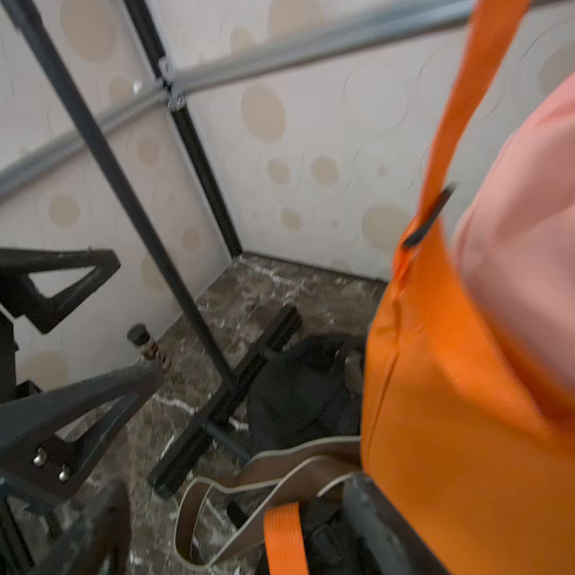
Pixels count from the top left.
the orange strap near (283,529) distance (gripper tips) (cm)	31.2
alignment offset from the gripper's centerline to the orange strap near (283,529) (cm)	right by 4.4 / down by 26.6
